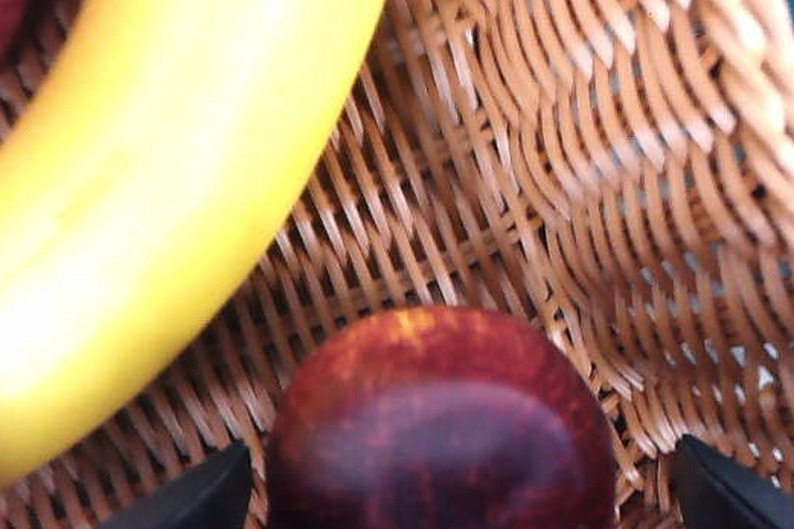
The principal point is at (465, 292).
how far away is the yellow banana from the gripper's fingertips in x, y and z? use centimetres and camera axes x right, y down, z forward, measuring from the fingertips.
[-4.7, -4.3, -2.2]
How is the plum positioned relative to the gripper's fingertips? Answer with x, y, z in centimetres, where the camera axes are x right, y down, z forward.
[-0.4, -0.4, -3.1]
